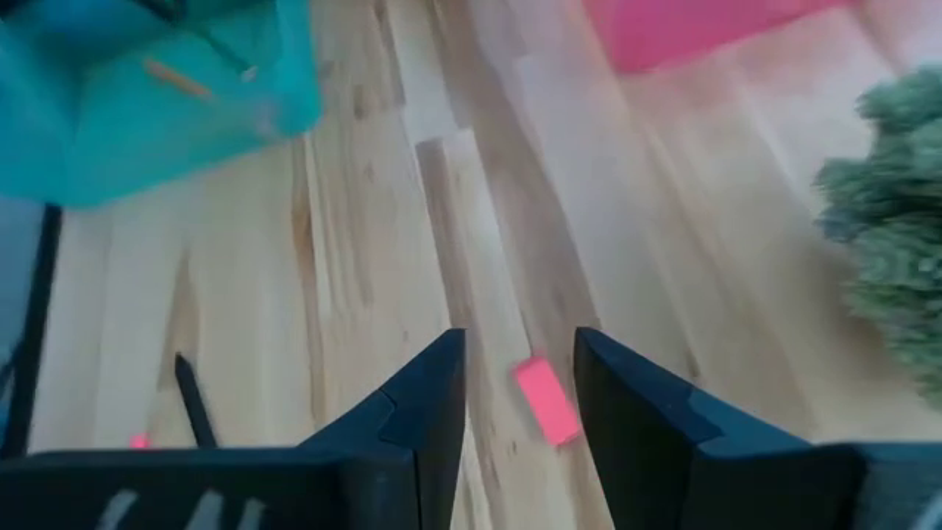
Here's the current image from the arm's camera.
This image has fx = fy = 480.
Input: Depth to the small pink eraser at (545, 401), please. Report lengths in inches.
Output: Roughly 10.6 in.
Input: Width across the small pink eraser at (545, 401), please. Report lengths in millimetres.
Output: It's about 22 mm across.
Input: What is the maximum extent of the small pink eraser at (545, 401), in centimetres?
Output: 5.1 cm or so.
